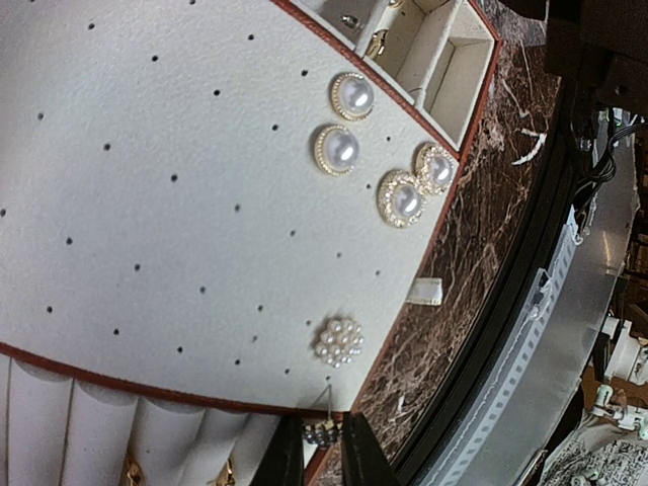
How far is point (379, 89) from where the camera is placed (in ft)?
0.27

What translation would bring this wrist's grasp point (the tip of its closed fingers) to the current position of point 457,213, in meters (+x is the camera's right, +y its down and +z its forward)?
(0.061, -0.068, 0.054)

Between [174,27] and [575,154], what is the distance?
281 mm

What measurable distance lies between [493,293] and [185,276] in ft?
0.57

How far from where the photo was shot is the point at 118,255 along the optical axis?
0.06 metres

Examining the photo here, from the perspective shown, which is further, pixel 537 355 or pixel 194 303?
pixel 537 355

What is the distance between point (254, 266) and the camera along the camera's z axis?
0.07m

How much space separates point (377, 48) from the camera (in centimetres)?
10.1

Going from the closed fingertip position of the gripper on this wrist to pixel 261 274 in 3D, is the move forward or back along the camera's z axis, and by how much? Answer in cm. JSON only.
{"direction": "back", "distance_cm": 1.7}

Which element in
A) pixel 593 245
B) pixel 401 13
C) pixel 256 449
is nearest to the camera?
pixel 256 449

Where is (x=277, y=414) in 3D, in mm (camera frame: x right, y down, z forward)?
(-10, 46, 86)

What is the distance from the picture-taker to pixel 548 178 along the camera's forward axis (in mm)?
202

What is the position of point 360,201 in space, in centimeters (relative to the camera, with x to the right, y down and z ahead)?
(1.1, -1.0, 8.5)

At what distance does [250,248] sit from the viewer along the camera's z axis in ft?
0.24

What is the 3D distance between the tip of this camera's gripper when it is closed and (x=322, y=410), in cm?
0.6

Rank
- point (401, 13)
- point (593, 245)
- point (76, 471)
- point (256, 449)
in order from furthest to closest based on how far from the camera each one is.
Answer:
point (593, 245) → point (401, 13) → point (256, 449) → point (76, 471)

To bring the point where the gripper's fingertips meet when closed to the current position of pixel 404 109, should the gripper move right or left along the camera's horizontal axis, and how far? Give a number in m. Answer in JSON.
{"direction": "right", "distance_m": 0.022}

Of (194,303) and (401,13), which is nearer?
(194,303)

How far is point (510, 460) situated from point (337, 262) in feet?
1.40

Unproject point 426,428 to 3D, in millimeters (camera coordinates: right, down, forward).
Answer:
(66, 109, 178)

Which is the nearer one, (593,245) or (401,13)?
(401,13)

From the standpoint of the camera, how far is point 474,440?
0.22 metres

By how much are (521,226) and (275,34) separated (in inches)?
7.24

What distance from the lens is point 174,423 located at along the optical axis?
0.07 meters

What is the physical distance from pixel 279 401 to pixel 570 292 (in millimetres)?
322

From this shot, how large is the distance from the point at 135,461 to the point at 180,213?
0.06 metres

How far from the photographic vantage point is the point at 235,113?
6.5 cm
